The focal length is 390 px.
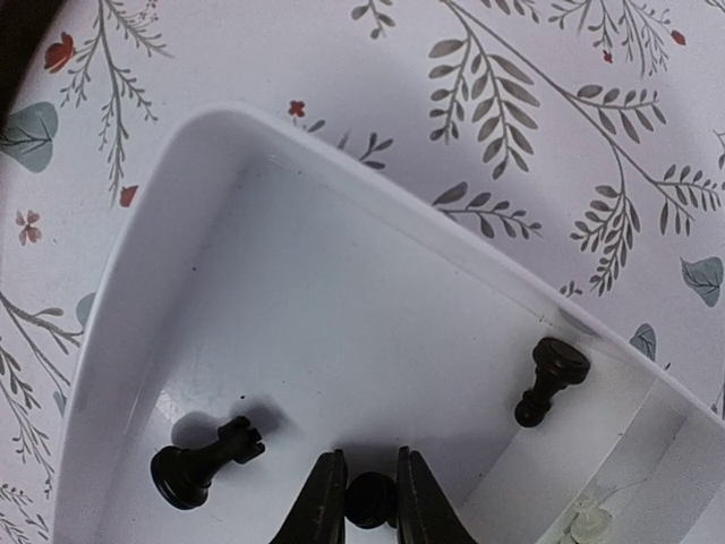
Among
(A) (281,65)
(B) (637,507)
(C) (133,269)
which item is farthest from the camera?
(B) (637,507)

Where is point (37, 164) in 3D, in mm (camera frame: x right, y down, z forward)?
(-89, -28, 76)

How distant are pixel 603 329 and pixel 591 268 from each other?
42 mm

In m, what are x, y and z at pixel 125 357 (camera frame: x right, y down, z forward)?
(-0.051, 0.019, 0.070)

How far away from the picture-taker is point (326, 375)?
9.0 cm

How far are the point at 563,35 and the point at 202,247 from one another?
0.112 metres

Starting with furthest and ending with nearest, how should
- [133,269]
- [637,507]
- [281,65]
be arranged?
[637,507] > [281,65] > [133,269]

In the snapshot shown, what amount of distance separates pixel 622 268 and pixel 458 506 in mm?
86

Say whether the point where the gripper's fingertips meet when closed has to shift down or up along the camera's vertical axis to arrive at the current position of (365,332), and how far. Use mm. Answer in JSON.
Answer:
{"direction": "up", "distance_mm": 38}

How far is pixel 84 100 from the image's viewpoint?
0.248ft

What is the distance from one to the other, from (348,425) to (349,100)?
7.9 centimetres

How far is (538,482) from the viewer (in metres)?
0.081

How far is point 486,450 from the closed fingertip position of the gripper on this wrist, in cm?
3.3

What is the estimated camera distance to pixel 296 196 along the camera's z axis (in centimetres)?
8.5

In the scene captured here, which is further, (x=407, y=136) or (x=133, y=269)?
(x=407, y=136)

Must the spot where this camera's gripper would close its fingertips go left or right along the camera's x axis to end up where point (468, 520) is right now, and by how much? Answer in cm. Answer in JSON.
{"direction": "right", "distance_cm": 2.9}

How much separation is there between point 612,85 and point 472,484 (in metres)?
0.125

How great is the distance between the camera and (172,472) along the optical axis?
0.077 m

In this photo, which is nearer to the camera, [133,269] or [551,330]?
[133,269]

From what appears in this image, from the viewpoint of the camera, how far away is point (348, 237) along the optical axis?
0.086 meters

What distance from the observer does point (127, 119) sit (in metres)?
0.078

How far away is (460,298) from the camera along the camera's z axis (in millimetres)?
90

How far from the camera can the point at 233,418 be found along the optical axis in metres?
0.086

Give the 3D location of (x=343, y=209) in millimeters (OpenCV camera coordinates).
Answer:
(-5, -13, 86)

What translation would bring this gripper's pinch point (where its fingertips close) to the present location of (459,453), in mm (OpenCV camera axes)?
(25, -1, 3)

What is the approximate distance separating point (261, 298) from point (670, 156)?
0.130 meters
